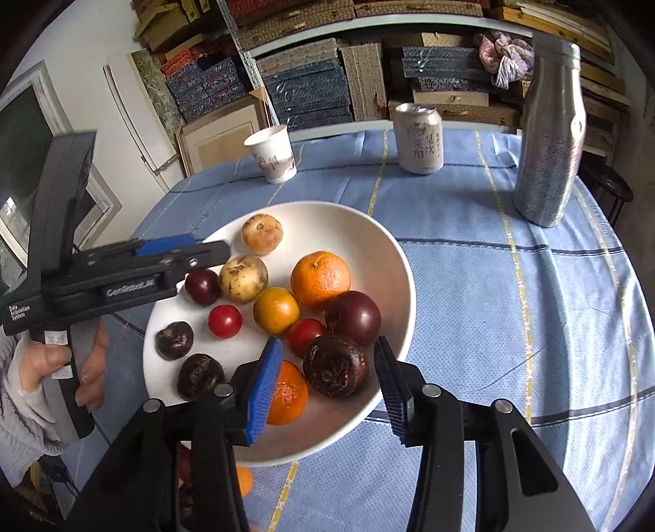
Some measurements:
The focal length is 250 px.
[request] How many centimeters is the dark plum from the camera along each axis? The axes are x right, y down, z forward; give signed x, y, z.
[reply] (1.5, 2.4, 15.5)
